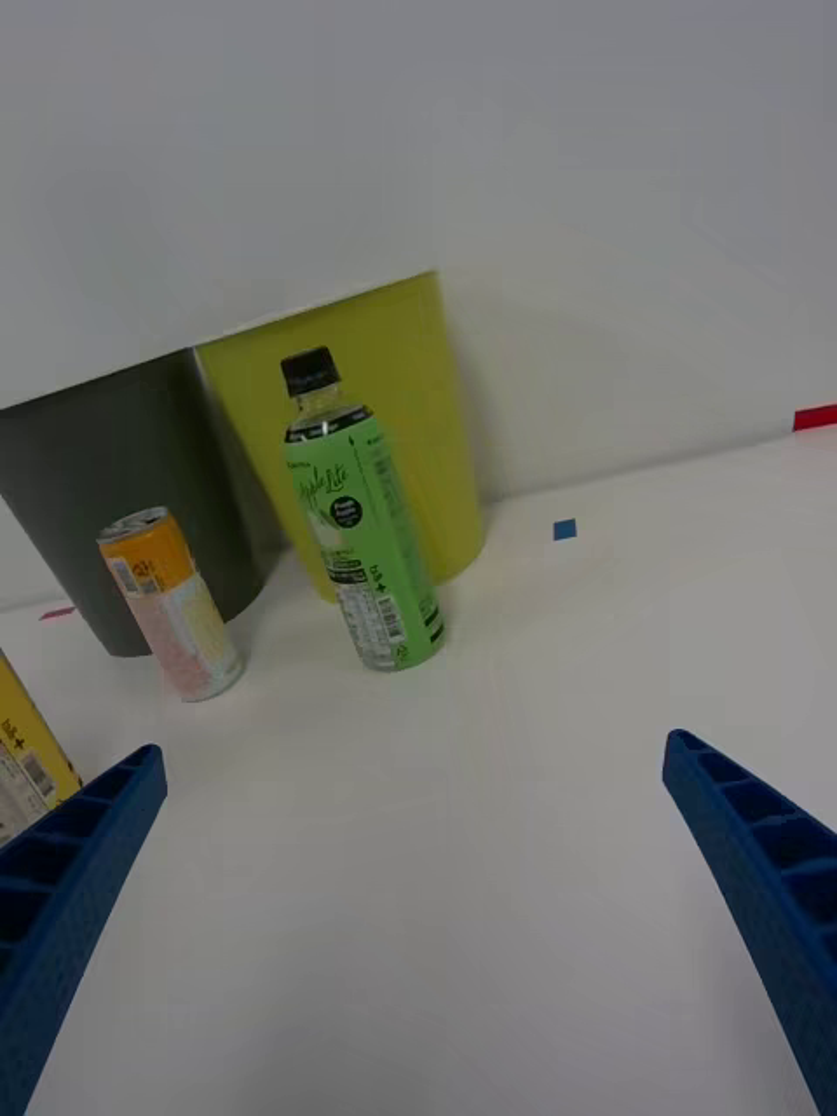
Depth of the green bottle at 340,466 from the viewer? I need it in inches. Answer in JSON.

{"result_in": 15.6}

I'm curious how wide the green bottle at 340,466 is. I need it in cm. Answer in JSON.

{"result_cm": 5.9}

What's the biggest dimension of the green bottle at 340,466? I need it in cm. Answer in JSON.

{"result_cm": 20.7}

